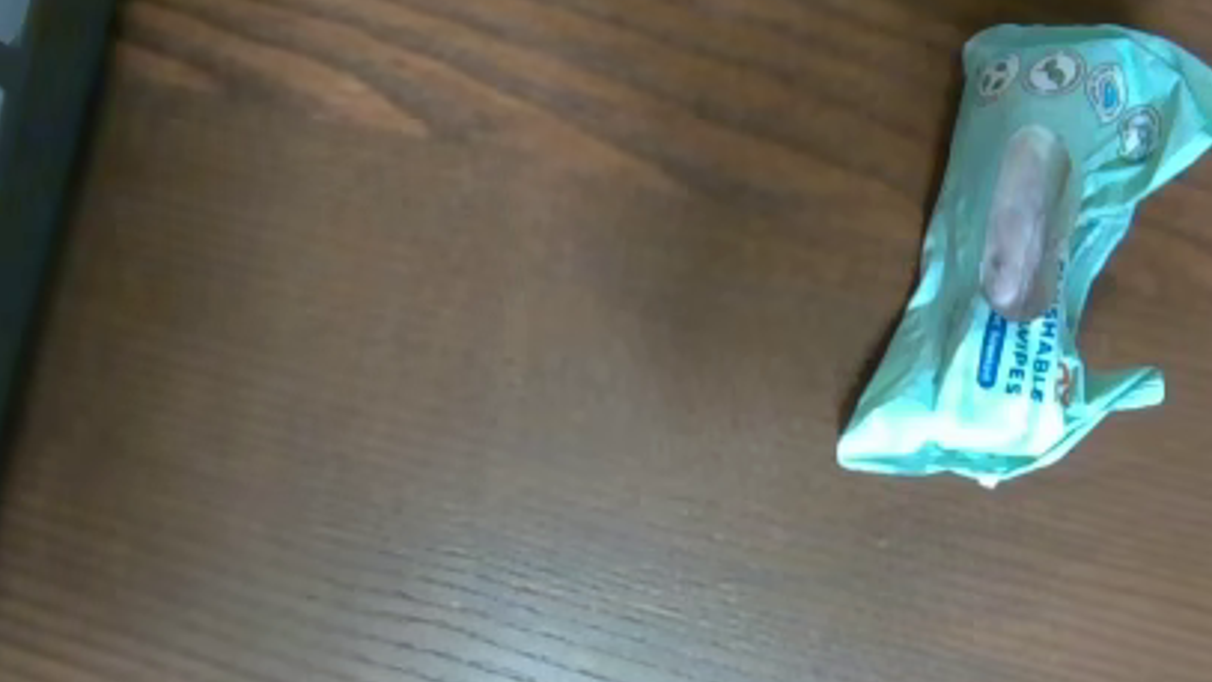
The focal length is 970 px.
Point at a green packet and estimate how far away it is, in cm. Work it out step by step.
Pixel: (1094, 108)
Opposite edges: (981, 480), (1125, 31)
Apparent size = √((1125 − 981)² + (480 − 31)²) = 472 px
True size ≈ 11.0 cm
Depth = focal length × true size / apparent size = 970 × 11.0 / 472 = 22.6 cm
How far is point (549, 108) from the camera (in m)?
0.266
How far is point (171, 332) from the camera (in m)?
0.270
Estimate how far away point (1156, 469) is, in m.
0.269
